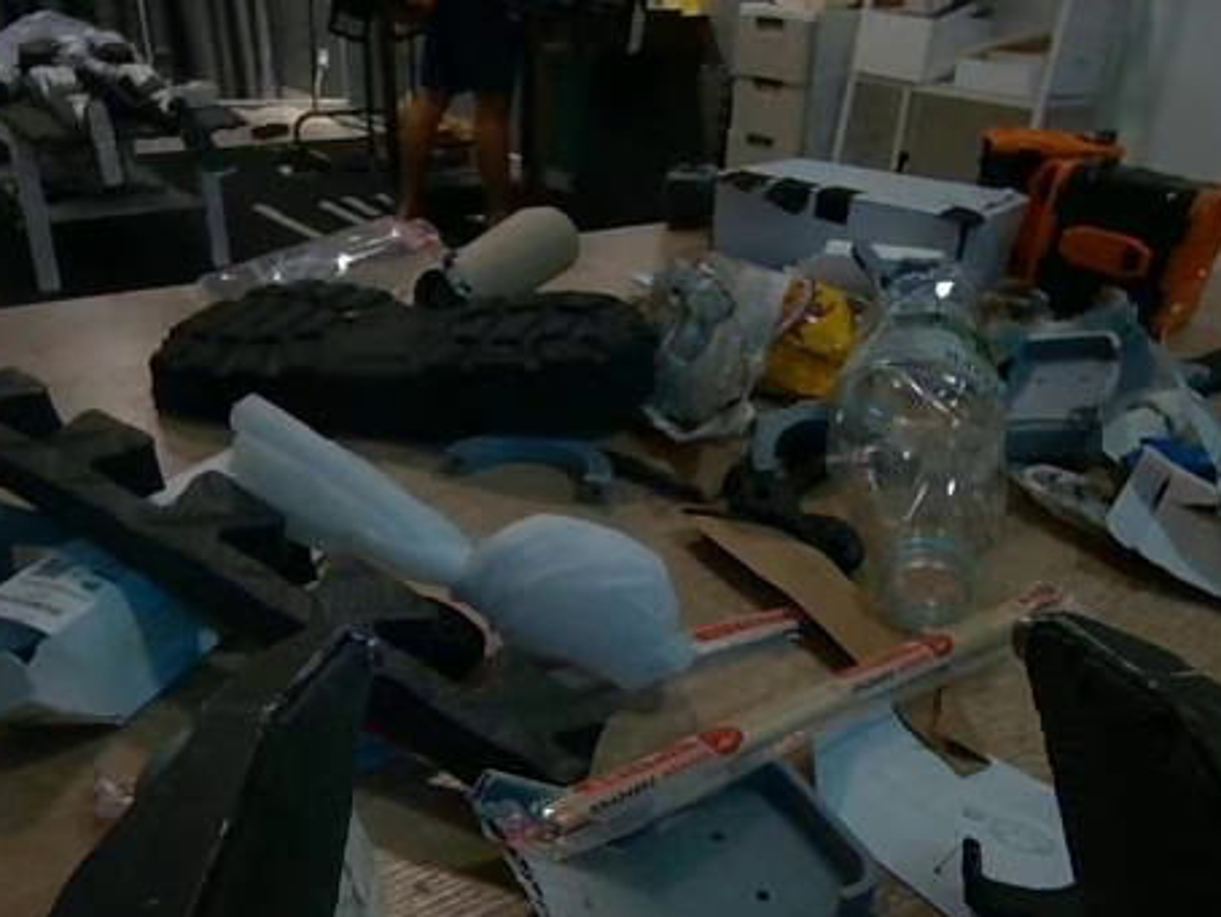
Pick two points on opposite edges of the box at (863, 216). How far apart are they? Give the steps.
True size ≈ 18.0 cm
Edge pixels: (717, 209), (1018, 225)
Size in pixels = √((1018 − 717)² + (225 − 209)²) = 301 px
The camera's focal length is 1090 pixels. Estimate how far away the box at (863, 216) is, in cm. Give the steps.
Depth = focal length × true size ÷ size in pixels = 1090 × 18.0 ÷ 301 = 65.2 cm
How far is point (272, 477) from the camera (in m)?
0.304
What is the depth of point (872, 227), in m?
0.634
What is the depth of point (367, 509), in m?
0.304
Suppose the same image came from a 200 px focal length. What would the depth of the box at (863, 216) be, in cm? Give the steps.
Depth = focal length × true size ÷ size in pixels = 200 × 18.0 ÷ 301 = 12.0 cm
